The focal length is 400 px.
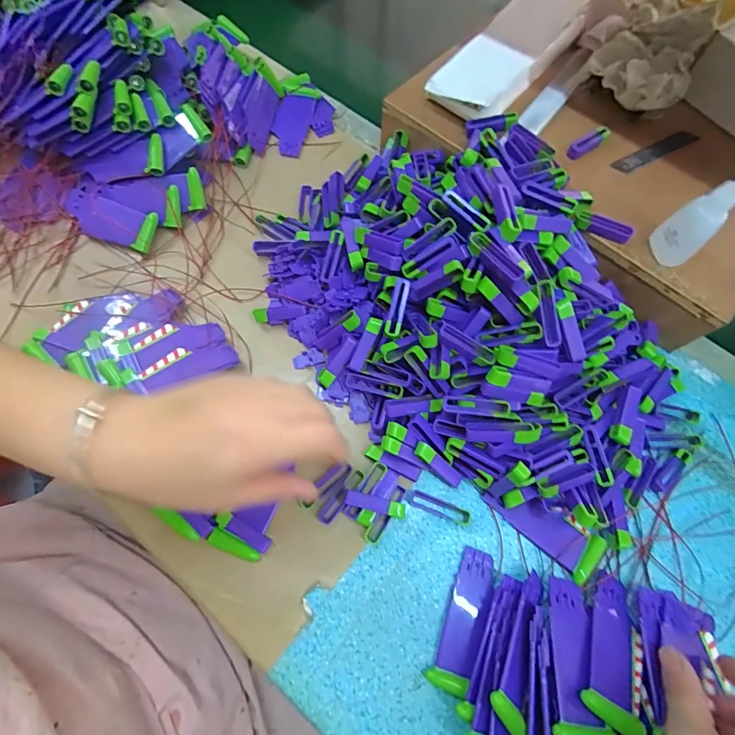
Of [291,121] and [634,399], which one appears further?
[291,121]

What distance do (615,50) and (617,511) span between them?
416 mm

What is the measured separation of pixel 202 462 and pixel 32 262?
0.309 metres

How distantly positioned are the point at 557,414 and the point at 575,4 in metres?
0.406

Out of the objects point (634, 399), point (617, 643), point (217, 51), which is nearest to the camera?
point (617, 643)

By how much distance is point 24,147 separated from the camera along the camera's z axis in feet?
1.201

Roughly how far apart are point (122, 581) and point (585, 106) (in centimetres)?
62.5

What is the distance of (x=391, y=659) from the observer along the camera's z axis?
0.278m

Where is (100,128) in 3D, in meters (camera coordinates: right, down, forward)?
(-0.237, -0.213, 0.358)

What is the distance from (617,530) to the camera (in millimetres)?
295

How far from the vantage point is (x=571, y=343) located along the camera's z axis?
0.289 m

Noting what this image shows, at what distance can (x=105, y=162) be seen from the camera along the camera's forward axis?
1.231ft

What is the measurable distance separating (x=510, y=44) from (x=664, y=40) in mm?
138

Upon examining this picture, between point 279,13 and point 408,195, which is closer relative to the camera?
point 408,195

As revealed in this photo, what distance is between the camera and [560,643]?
266 millimetres

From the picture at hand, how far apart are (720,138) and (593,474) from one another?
349mm

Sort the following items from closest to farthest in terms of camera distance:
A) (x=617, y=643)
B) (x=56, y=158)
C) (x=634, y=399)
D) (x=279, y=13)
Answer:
(x=617, y=643) < (x=634, y=399) < (x=56, y=158) < (x=279, y=13)

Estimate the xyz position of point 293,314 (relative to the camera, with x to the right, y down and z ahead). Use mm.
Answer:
(-64, -46, 349)

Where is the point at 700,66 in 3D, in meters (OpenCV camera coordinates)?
(0.313, -0.283, 0.378)

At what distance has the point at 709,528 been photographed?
0.305 m

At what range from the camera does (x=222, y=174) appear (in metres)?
0.413

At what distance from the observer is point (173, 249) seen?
1.240ft

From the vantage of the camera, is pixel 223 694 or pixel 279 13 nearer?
pixel 223 694
